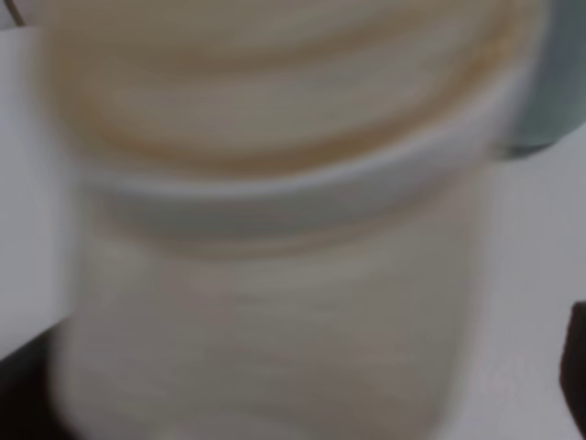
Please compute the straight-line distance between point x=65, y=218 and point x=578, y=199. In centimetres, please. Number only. 15.6
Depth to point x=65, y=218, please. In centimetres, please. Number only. 16.5
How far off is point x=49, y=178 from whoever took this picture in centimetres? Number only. 17.4
